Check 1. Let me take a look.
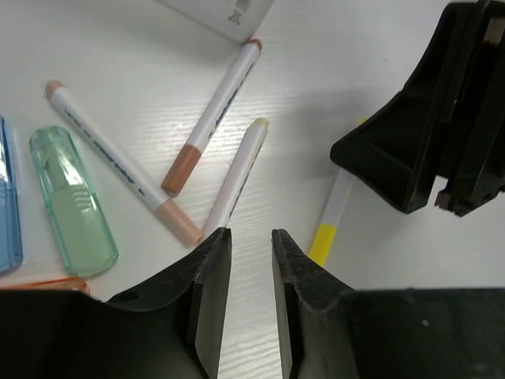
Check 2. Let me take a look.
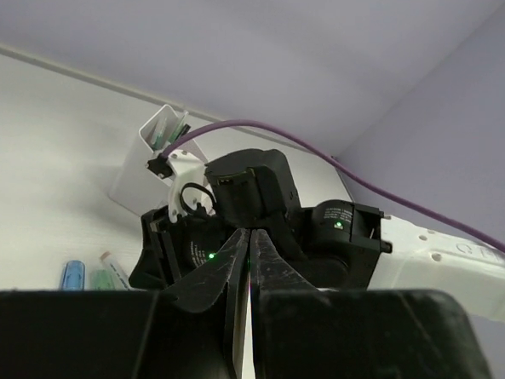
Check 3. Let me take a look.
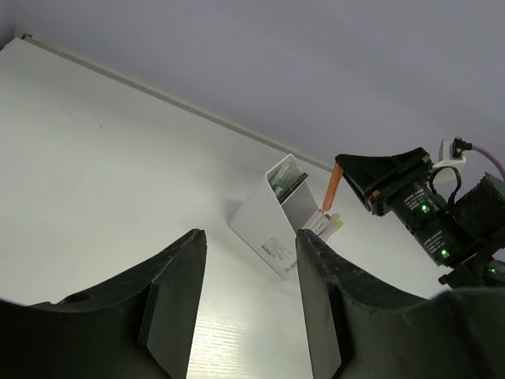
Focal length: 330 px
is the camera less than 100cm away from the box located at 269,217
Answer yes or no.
yes
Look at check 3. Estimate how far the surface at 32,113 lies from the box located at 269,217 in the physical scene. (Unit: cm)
39.6
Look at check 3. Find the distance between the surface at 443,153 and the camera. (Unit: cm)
44.4
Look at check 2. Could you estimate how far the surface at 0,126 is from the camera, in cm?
46.4
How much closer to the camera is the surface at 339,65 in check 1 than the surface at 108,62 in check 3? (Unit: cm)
41.3
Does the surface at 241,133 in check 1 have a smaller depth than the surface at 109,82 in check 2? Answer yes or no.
yes
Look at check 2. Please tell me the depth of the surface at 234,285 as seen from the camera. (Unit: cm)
9.4
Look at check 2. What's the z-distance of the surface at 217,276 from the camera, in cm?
9.0
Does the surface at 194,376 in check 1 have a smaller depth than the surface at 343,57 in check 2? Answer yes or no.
yes
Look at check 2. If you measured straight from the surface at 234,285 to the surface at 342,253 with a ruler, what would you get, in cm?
19.7
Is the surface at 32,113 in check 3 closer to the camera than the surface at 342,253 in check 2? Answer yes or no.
no
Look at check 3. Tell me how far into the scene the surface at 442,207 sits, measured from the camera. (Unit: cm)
40.0
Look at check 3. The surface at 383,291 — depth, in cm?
7.6
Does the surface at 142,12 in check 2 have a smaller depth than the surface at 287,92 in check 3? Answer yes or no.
yes
